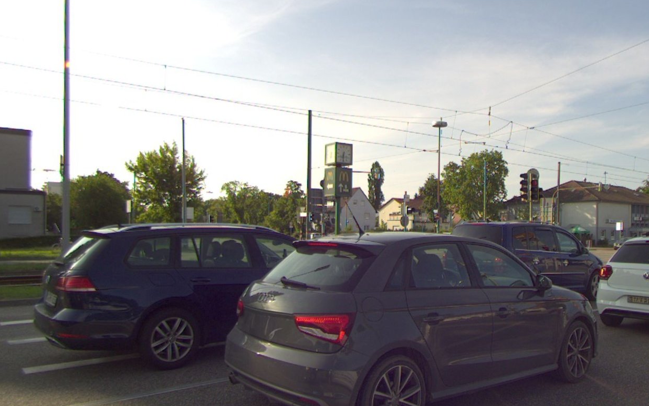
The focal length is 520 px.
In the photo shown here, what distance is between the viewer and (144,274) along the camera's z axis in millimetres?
5336

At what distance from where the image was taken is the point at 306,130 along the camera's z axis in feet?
122

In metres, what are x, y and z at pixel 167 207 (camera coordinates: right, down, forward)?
(-16.60, 0.47, 56.77)

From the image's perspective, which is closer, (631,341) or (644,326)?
(631,341)

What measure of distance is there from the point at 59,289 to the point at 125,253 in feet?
2.10

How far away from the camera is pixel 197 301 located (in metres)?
5.55

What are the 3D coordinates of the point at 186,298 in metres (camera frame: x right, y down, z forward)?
(-1.45, 0.98, 5.56)

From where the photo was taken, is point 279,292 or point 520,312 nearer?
point 279,292

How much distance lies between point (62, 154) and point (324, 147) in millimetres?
15273

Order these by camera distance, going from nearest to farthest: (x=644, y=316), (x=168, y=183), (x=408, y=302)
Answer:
(x=408, y=302) < (x=644, y=316) < (x=168, y=183)

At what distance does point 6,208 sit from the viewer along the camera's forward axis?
2180 inches

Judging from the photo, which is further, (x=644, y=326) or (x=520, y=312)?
(x=644, y=326)

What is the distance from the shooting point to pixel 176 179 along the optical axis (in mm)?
54126

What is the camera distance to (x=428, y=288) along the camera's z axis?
374 cm

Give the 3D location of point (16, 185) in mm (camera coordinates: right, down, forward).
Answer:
(-31427, -1668, 55817)

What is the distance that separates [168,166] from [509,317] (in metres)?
52.5

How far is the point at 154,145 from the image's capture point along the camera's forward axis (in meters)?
54.6

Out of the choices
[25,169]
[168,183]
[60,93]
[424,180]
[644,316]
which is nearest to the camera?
[644,316]

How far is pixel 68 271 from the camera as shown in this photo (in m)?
5.03

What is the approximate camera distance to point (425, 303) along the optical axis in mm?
3692

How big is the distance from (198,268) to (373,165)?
130 ft

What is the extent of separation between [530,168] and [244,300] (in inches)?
747

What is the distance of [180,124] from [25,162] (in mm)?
21125
